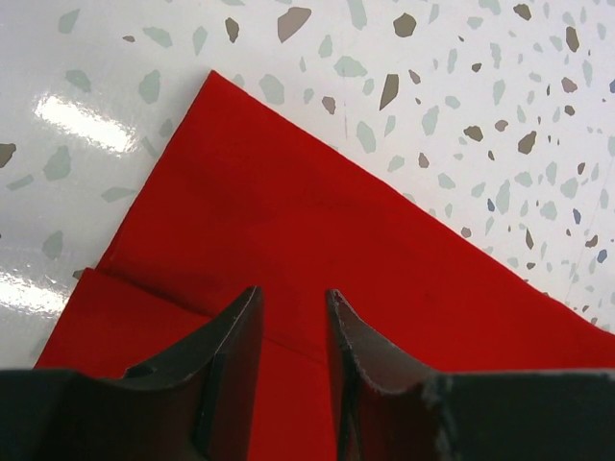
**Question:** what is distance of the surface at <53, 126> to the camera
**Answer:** 6.7 inches

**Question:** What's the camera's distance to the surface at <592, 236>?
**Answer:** 13.5 inches

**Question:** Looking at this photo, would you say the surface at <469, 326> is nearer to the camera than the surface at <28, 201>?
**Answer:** nope

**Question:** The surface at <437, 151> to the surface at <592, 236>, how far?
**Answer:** 7.8 inches

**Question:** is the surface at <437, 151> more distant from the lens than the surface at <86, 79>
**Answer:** yep

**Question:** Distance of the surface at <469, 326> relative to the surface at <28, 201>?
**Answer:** 11.2 inches

